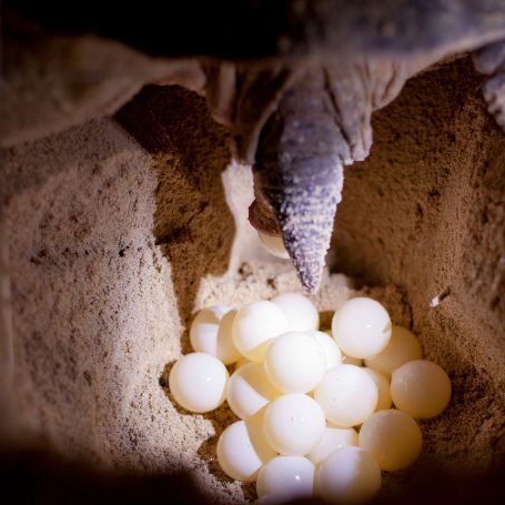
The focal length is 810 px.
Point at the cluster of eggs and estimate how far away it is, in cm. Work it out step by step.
Location: (310, 395)
Opposite edges: (174, 366), (438, 413)
Span in pixels = √((438 − 174)² + (413 − 366)²) = 268 px
Real span ≈ 18.9 cm
Depth = focal length × real span ÷ span in pixels = 810 × 18.9 ÷ 268 = 57.1 cm
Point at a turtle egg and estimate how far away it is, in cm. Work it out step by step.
Location: (243, 448)
Opposite edges: (235, 478), (255, 415)
Span in pixels = √((255 − 235)² + (478 − 415)²) = 66 px
Real span ≈ 4.6 cm
Depth = focal length × real span ÷ span in pixels = 810 × 4.6 ÷ 66 = 56.5 cm
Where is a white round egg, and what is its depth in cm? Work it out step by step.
Location: (349, 476)
Opposite edges: (316, 486), (379, 467)
Span in pixels = √((379 − 316)² + (486 − 467)²) = 66 px
Real span ≈ 4.2 cm
Depth = focal length × real span ÷ span in pixels = 810 × 4.2 ÷ 66 = 51.5 cm
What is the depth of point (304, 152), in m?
0.454
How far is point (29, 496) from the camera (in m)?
0.381
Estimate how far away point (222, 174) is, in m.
0.626
